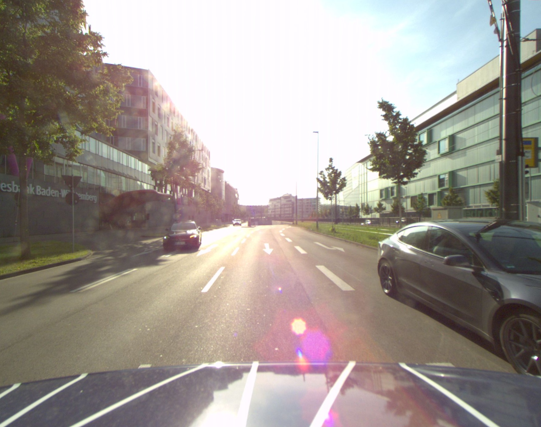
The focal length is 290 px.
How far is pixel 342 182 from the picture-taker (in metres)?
24.7

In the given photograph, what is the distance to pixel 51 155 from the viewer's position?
36.4ft

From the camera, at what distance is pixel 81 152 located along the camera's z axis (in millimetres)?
13724

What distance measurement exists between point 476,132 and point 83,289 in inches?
2509

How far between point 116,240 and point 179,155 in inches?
417

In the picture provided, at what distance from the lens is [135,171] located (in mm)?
45385

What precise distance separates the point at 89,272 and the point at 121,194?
98.5ft

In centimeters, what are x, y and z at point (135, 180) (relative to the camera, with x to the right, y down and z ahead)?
(-2217, -543, 4571)

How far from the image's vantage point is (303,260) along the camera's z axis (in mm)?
10753

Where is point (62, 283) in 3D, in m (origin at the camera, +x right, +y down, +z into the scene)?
(-5.81, 1.95, 7.63)

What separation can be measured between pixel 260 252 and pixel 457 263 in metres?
9.95

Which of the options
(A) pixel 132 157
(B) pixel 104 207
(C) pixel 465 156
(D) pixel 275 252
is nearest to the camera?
(D) pixel 275 252

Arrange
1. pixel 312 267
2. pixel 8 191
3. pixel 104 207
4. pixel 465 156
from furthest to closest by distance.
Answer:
pixel 465 156, pixel 104 207, pixel 8 191, pixel 312 267

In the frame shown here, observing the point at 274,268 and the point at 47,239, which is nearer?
the point at 274,268

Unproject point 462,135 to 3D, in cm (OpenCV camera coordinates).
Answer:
(3619, -1471, 5649)

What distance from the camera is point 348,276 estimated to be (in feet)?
25.9

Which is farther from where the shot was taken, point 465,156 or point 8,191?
point 465,156

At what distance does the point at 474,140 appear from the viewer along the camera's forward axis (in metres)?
53.5

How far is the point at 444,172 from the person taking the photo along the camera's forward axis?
198 feet

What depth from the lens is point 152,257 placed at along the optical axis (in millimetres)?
12369

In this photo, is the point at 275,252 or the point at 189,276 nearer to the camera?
the point at 189,276

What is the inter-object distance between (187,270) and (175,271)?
15.1 inches

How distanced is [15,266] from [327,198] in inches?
841
